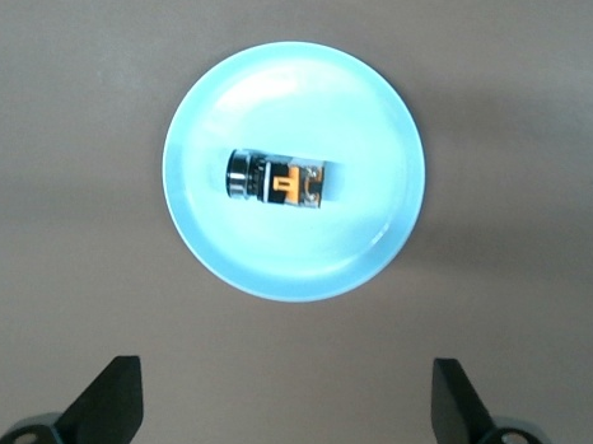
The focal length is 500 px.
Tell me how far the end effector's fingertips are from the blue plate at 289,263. 213 millimetres
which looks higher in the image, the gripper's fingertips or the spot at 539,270 the spot at 539,270
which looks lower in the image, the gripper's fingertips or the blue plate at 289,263 the gripper's fingertips
